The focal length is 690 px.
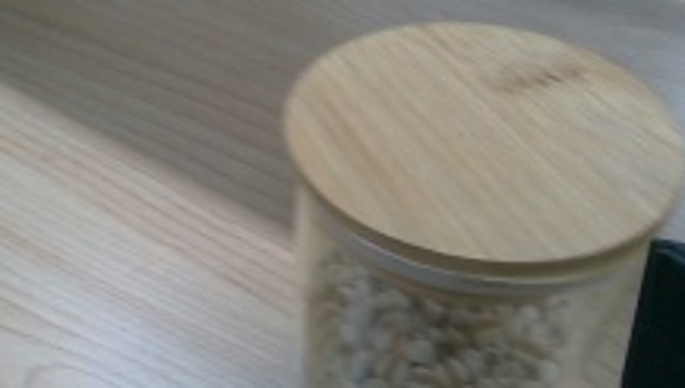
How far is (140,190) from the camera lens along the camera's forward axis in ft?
0.714

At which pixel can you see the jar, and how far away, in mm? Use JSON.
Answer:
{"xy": [481, 257], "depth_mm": 105}

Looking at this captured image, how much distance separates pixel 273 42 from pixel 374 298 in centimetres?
19.4

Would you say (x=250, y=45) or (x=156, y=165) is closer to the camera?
(x=156, y=165)

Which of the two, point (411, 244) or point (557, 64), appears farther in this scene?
point (557, 64)

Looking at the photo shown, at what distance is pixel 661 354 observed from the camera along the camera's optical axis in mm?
91

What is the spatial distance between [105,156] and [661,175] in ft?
0.572

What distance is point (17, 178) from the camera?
0.221 metres

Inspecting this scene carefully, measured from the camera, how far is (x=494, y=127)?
125mm

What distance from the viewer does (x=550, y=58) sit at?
142 mm

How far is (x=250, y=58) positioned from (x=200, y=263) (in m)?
0.113

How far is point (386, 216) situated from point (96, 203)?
0.441ft

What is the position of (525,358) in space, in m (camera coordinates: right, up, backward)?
(0.031, -0.028, -0.122)

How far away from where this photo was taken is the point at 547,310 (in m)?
0.114

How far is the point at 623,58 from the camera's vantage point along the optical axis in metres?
0.282

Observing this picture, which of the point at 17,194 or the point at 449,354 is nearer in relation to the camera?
the point at 449,354

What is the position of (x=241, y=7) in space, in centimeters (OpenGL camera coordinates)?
(-4.7, 8.4, -31.2)

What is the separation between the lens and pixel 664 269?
0.294ft
